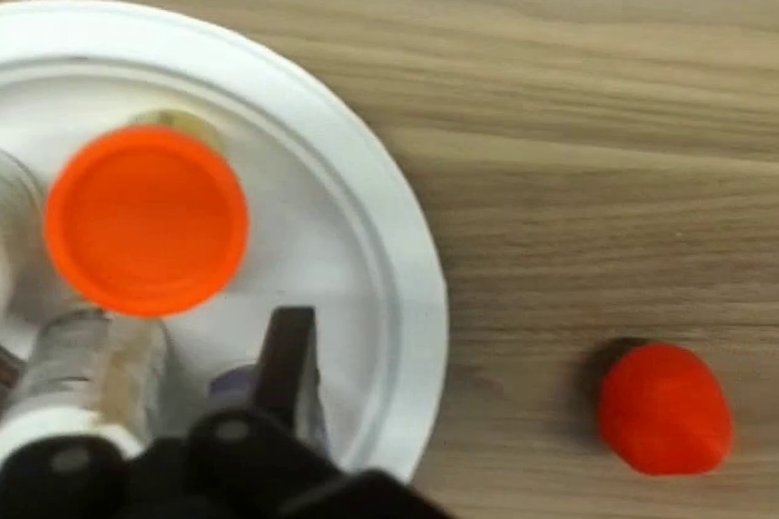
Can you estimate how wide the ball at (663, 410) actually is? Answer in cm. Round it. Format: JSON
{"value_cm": 4}
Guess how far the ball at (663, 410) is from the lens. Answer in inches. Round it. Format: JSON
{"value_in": 12}
